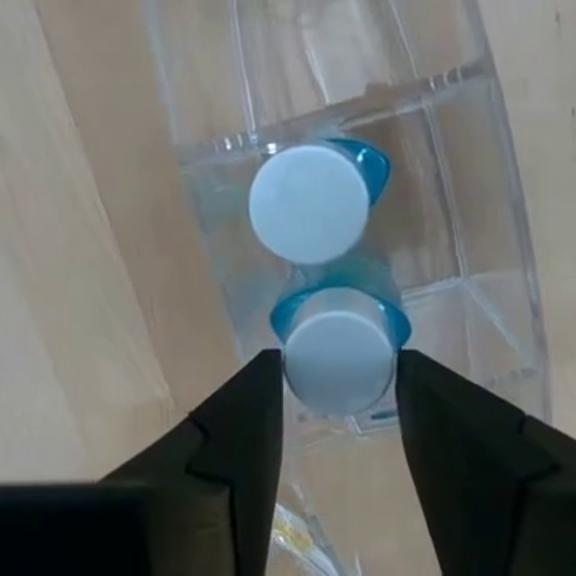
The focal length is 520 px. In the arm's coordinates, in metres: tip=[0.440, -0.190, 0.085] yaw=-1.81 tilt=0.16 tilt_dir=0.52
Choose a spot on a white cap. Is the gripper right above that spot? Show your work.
White cap: at (308, 191)
Spot straight below the gripper: (347, 373)
Error right in the image: about -0.008 m
Error up in the image: about 0.038 m
Image right, in the arm's axes = (cos(yaw), sin(yaw)) = (cos(-1.81), sin(-1.81)) = (-0.237, -0.972)
Image up, in the arm's axes = (-sin(yaw), cos(yaw)) = (0.972, -0.237)
Move = error right * image right + error up * image up = -0.008 * (-0.237, -0.972) + 0.038 * (0.972, -0.237) = (0.039, -0.001) m
Target = tip + move = (0.440, -0.190) + (0.039, -0.001) = (0.479, -0.191) m
Distance to move = sqrt(0.039^2 + (-0.001)^2) = 0.039 m
Lined up (within 0.02 m)? 0.039 >= 0.02, so no
